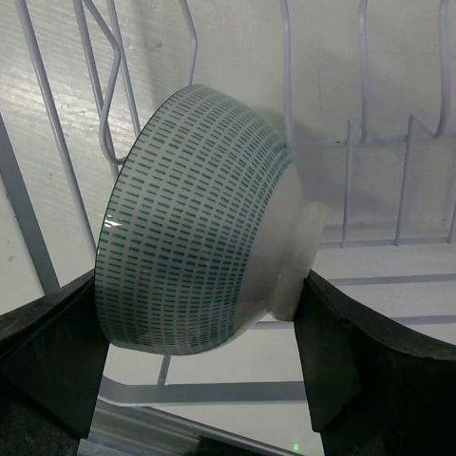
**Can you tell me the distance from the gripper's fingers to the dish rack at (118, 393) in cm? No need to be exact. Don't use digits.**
seven centimetres

